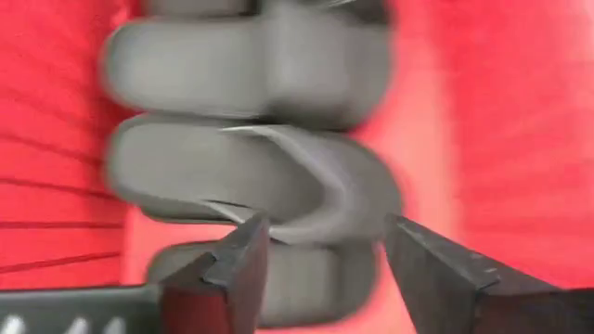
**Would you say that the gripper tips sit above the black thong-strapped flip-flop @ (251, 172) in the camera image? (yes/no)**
No.

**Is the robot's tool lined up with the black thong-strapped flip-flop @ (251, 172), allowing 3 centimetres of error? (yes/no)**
No

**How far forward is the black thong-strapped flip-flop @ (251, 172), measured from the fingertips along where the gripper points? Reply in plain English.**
Measured along the approach axis, the fingertips are short of the black thong-strapped flip-flop @ (251, 172) by 7 inches.

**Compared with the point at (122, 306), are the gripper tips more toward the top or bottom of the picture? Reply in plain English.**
The gripper tips are nearer the top of the picture than the point at (122, 306).

